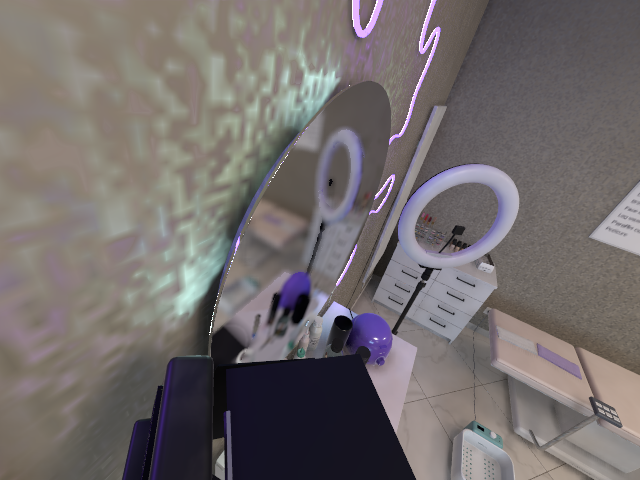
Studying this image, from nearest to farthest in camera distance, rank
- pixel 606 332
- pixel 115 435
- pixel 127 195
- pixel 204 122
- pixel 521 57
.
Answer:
pixel 127 195 → pixel 204 122 → pixel 115 435 → pixel 521 57 → pixel 606 332

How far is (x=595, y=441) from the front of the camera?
183.4cm

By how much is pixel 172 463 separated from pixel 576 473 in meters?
2.935

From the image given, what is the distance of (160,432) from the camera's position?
19.4cm

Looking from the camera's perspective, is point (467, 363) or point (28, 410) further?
point (467, 363)

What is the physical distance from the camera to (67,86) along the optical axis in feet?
0.575

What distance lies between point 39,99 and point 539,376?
8.021 feet

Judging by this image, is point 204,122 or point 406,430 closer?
point 204,122

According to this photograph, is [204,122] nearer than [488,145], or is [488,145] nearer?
[204,122]

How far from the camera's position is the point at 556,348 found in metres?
1.987

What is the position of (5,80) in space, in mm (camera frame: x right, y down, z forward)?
(-179, -91, 152)

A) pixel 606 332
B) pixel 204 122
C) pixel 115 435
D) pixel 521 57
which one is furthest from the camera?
pixel 606 332

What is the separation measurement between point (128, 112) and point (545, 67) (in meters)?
2.565

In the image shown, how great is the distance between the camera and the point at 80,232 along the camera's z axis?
219mm

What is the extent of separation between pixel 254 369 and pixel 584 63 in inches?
103.70

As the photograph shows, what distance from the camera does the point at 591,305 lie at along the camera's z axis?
2238 millimetres

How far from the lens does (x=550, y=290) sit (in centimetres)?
233.7

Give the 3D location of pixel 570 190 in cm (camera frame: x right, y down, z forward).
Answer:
(189.0, -37.3, 200.8)

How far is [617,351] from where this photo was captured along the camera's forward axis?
2.282 metres

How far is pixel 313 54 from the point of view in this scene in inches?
15.27

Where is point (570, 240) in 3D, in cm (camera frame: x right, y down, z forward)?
(200.4, 0.4, 212.9)

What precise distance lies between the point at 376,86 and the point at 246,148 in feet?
1.115

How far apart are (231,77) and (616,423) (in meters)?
2.339
